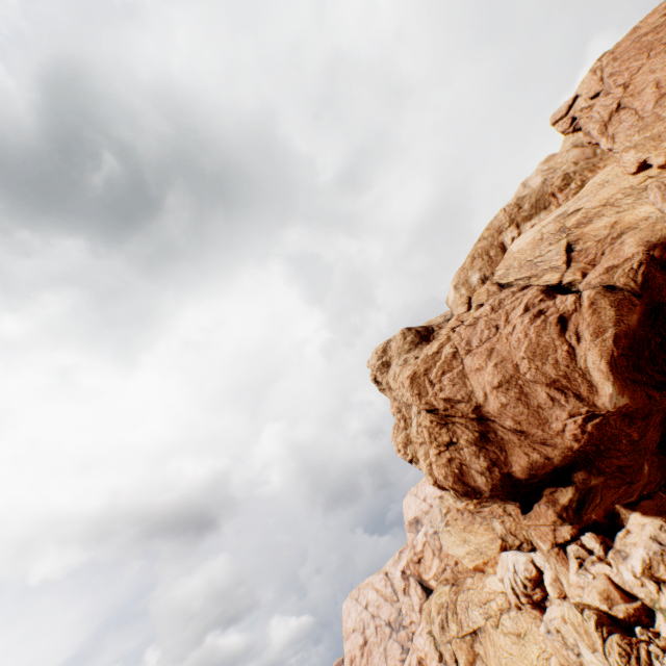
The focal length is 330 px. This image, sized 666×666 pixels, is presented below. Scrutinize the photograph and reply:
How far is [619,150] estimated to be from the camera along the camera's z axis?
2462cm

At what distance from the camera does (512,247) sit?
1224 inches

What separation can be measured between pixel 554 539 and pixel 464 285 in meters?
42.5

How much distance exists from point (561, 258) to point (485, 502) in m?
55.0

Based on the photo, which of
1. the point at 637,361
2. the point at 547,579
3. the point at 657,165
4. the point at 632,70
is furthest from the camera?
the point at 547,579

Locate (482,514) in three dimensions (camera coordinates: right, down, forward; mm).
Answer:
(28896, 35139, 64438)

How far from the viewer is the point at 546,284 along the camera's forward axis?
23422 millimetres

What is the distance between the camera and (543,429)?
69.2 feet

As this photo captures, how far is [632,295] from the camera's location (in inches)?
750

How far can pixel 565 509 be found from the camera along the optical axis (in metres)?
22.5

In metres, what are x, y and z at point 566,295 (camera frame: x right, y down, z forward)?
(15.29, -2.49, 21.80)

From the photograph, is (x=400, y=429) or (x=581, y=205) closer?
(x=581, y=205)

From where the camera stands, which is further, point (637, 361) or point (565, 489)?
point (565, 489)

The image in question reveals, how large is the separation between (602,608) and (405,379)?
42.1 metres

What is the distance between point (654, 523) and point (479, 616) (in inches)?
1536

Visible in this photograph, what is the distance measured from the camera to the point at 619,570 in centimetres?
4275

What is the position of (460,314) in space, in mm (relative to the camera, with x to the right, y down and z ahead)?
(12776, -1825, 33375)

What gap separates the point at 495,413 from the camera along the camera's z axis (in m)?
23.0

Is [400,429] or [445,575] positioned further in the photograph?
[445,575]

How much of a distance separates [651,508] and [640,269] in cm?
4584

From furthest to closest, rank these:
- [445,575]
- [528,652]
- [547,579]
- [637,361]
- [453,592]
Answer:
[445,575] > [453,592] > [528,652] > [547,579] > [637,361]

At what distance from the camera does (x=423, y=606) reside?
78.9 meters

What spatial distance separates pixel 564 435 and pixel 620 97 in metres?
25.3
